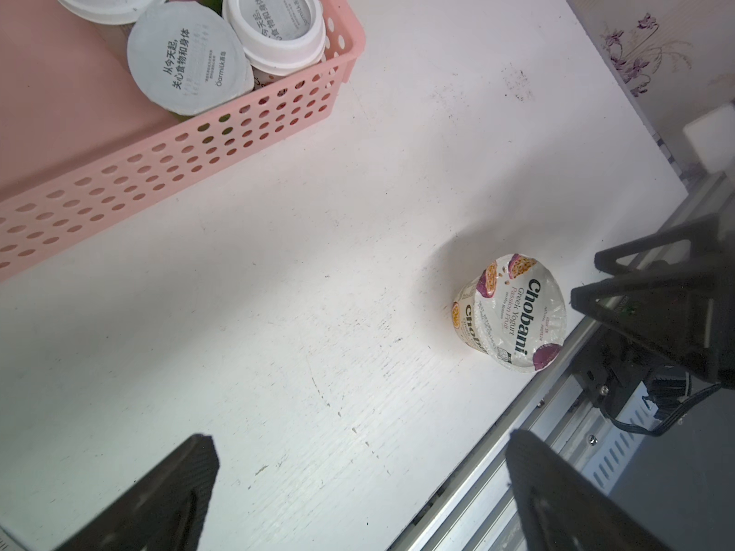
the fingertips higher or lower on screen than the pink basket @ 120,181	lower
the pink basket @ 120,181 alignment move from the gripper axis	15.5 cm left, then 4.7 cm up
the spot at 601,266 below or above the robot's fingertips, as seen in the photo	above
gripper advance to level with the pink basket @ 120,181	13.8 cm
